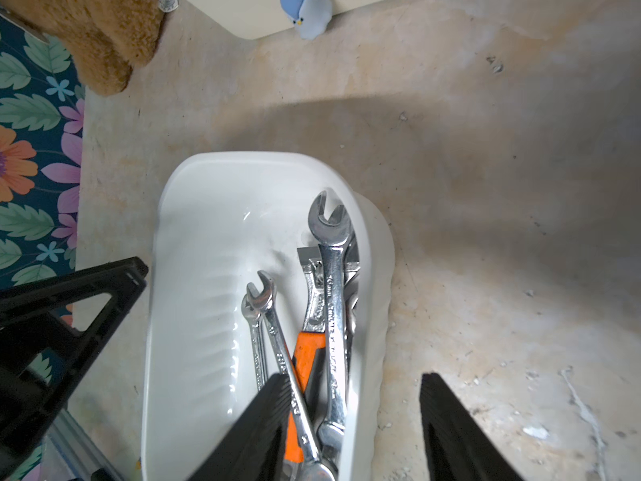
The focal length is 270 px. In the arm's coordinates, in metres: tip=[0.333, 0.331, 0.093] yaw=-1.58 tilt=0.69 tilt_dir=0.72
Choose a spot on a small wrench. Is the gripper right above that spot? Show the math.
Small wrench: at (250, 314)
Going straight down, the gripper lands at: (340, 391)
Offset right in the image ≈ -0.113 m
Offset up in the image ≈ -0.001 m
Image right, in the arm's axes = (cos(yaw), sin(yaw)) = (cos(-1.58), sin(-1.58)) = (-0.009, -1.000)
Image up, in the arm's axes = (-sin(yaw), cos(yaw)) = (1.000, -0.009)
Move = offset right × image right + offset up × image up = -0.113 × (-0.009, -1.000) + (-0.001) × (1.000, -0.009) = (0.000, 0.113) m
New position = tip + move = (0.333, 0.331) + (0.000, 0.113) = (0.333, 0.444) m
Length of the move = √(0.000² + 0.113²) = 0.113 m
Lined up (within 0.02 m)? 0.113 ≥ 0.02, so no
